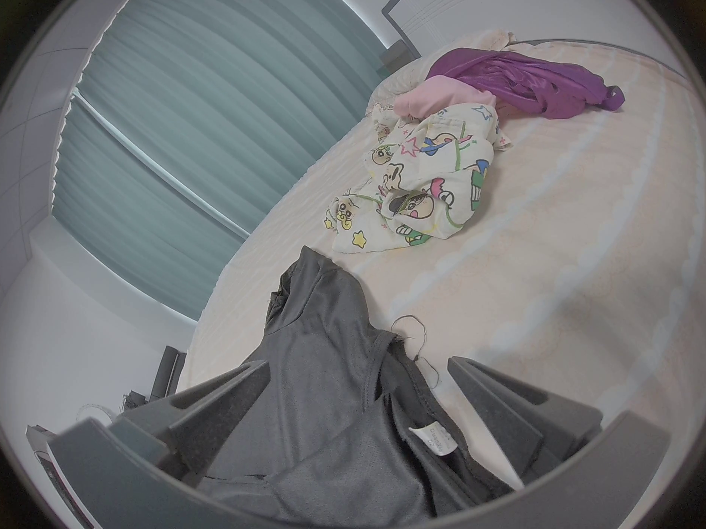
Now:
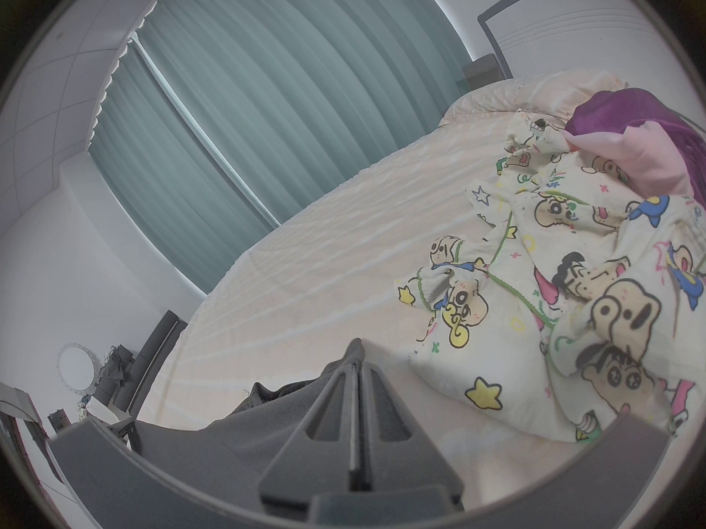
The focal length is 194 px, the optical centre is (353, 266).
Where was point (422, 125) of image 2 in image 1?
[353, 116]
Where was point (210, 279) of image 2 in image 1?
[197, 305]
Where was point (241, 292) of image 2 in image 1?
[233, 289]
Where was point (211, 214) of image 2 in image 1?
[184, 242]
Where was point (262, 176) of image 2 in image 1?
[224, 195]
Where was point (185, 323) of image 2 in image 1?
[185, 353]
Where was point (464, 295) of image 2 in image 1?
[343, 205]
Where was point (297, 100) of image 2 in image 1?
[240, 120]
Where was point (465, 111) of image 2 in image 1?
[382, 98]
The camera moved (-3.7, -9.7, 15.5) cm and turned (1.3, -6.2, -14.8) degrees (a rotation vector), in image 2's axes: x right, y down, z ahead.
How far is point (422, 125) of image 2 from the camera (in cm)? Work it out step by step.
Same point in image 1: (353, 116)
Lens distortion: too large to triangulate
Estimated depth ≈ 105.8 cm
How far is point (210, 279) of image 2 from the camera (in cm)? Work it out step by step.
Same point in image 1: (197, 305)
Lens distortion: too large to triangulate
Estimated depth ≈ 199.2 cm
